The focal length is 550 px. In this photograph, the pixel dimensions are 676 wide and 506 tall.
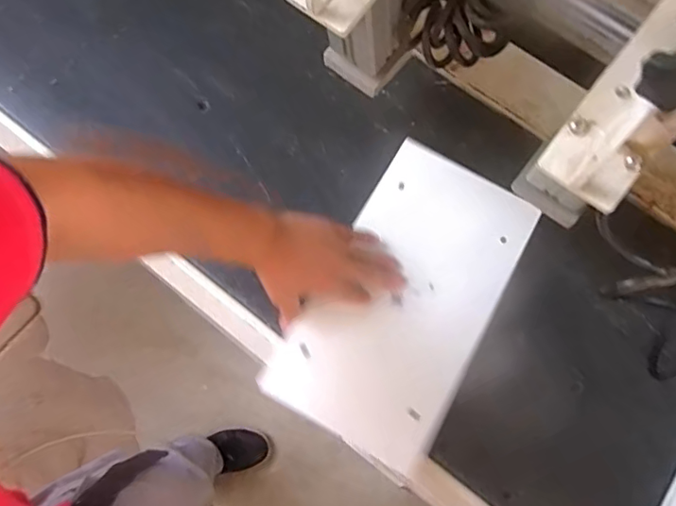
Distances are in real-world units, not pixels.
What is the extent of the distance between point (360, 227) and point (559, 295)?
0.258 m

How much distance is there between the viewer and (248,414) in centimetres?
137.3

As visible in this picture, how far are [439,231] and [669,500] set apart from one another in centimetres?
36.9

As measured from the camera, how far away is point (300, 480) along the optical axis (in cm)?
135.8

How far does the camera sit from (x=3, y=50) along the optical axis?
0.713 meters

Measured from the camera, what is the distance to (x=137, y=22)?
731mm

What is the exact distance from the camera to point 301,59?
0.708 metres

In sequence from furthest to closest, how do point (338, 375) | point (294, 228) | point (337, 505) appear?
point (337, 505), point (338, 375), point (294, 228)

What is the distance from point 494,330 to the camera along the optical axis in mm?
664

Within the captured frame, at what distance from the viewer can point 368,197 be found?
0.641 metres

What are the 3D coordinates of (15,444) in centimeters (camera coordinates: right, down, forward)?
(-80.7, 47.9, 136.5)

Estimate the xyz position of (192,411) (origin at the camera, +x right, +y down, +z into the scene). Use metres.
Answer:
(-0.371, 0.403, 1.388)

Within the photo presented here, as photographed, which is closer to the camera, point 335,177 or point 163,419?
point 335,177

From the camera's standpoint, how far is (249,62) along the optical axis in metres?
0.710

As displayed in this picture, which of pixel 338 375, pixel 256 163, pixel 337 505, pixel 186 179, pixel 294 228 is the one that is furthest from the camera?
pixel 337 505

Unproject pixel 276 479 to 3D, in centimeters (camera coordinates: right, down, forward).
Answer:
(-15.2, 56.0, 134.9)

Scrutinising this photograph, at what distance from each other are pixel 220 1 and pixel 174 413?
1029 millimetres

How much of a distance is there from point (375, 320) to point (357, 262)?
7.5 centimetres

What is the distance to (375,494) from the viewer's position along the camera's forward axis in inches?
52.87

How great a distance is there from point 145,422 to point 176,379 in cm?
13.0

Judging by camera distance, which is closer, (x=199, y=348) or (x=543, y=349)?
(x=543, y=349)

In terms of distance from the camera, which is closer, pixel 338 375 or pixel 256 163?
pixel 338 375

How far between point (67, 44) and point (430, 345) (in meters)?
0.600
